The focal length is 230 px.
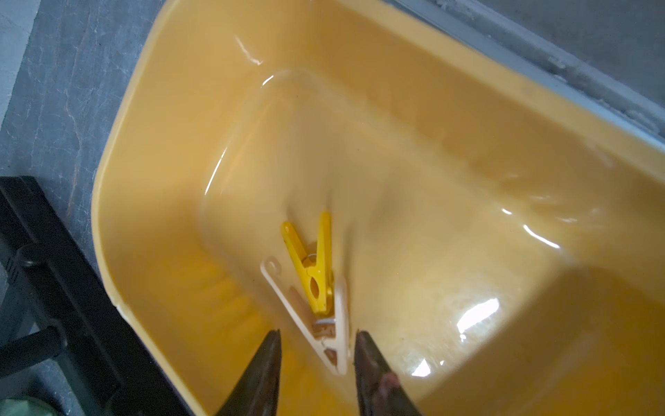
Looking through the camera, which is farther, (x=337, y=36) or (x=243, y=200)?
(x=243, y=200)

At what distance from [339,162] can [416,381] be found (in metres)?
0.126

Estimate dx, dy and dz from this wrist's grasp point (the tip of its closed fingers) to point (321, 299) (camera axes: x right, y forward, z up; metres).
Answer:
(0.000, 0.042, 0.001)

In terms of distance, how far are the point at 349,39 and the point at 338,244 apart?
0.322 feet

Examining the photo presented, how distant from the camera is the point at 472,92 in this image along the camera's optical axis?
0.234ft

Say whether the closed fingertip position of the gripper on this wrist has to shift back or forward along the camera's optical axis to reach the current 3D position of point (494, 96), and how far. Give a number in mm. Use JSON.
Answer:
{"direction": "back", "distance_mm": 28}

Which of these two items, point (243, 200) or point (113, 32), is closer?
point (243, 200)

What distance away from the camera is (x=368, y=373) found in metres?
0.075

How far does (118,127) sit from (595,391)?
0.241 metres

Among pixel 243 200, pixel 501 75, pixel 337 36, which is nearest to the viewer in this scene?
pixel 501 75

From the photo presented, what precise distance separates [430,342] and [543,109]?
11.6 centimetres

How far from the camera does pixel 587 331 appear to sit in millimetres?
104

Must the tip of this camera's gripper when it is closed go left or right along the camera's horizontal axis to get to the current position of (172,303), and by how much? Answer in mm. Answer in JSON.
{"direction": "left", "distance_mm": 85}

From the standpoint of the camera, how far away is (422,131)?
0.390 ft

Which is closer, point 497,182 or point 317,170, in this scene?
point 497,182

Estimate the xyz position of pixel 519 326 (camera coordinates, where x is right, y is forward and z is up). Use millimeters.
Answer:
(99, 116, -55)

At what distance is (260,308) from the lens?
15.8cm

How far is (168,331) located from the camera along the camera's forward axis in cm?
12.2

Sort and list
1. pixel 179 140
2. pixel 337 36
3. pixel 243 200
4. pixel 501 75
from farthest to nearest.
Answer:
pixel 243 200 → pixel 179 140 → pixel 337 36 → pixel 501 75

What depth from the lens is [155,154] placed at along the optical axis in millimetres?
135

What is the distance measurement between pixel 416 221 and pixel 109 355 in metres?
0.259

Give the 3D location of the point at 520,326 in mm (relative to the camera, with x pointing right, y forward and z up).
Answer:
(100, 116, -55)

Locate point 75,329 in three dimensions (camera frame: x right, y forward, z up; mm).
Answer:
(-204, 193, -94)

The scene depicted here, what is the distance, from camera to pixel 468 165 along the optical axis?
114mm

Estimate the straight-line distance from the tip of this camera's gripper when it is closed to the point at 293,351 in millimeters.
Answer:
68

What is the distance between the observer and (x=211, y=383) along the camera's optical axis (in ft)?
0.375

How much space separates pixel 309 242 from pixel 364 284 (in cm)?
4.1
